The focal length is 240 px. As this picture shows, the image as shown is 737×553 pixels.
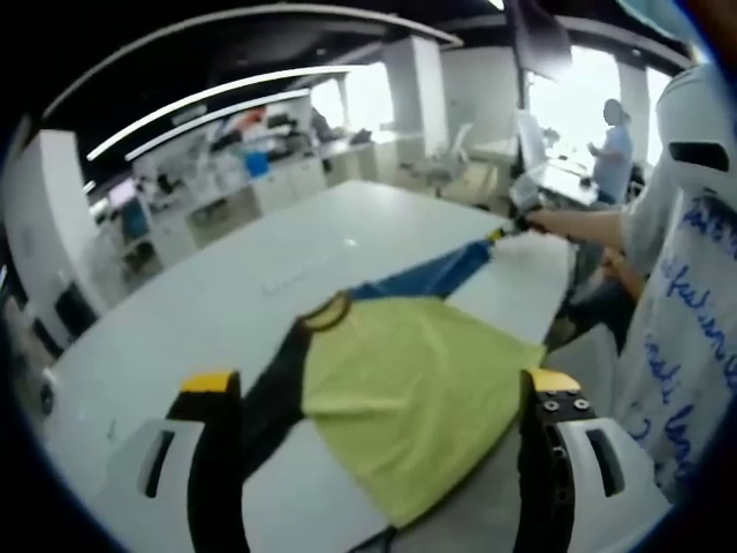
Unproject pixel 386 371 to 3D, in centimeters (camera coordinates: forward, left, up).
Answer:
(38.4, -1.4, -16.9)

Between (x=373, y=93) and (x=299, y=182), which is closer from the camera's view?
(x=299, y=182)

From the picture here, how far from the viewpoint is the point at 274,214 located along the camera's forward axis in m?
1.065

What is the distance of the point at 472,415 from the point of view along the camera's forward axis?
298 mm

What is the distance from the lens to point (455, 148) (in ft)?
6.789

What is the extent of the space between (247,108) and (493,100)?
5146mm

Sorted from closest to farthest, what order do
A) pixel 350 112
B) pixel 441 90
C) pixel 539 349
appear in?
pixel 539 349
pixel 441 90
pixel 350 112

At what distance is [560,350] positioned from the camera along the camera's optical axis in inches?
11.85

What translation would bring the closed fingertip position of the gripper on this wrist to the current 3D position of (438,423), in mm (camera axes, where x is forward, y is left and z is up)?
(173, -90, -172)

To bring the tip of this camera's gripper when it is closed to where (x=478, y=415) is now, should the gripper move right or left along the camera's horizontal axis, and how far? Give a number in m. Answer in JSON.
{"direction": "right", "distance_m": 0.153}

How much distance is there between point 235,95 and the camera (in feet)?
12.174

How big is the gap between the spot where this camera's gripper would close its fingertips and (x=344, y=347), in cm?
32.8

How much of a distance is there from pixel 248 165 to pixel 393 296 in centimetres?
231.5

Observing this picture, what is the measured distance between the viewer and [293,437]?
11.75 inches

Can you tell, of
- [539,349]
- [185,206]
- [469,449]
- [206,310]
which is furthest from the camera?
[185,206]

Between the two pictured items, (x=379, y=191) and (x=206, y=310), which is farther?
(x=379, y=191)

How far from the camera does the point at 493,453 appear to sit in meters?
0.246

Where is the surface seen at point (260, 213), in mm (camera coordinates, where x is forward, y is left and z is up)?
(2200, 1164, 559)

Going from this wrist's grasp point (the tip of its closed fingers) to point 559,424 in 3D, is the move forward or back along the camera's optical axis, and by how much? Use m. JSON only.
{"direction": "back", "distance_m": 0.071}

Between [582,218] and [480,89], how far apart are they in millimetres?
4790

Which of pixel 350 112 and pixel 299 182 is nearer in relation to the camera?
pixel 299 182

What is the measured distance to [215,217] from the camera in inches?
145.26

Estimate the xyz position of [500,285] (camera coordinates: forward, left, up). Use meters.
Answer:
(0.517, -0.284, -0.035)

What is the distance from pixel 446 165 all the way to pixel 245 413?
95.94 inches

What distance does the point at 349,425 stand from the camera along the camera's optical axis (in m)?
0.310

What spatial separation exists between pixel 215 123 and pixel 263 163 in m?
3.780

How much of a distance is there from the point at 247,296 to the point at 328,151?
8.358ft
